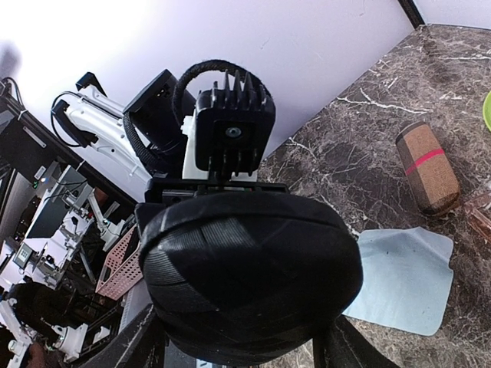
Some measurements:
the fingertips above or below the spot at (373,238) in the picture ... below
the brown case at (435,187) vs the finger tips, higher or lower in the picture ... higher
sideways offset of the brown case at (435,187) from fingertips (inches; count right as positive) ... +8.7
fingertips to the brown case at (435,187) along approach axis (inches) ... 6.1
